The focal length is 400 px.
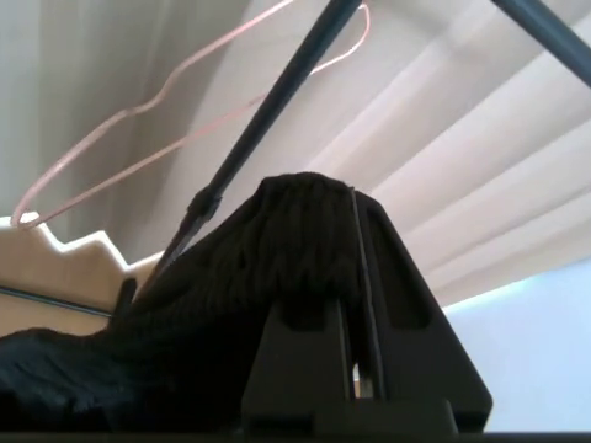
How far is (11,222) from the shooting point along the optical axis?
1157mm

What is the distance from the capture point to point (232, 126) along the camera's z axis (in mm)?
810

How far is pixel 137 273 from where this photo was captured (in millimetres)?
1295

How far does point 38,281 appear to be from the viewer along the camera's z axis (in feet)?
3.729

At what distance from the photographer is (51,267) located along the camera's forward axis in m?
1.171

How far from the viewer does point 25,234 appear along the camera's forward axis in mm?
1178

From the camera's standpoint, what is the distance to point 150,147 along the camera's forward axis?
877mm

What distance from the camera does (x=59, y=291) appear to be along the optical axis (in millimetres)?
1154

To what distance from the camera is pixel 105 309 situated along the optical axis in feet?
3.922
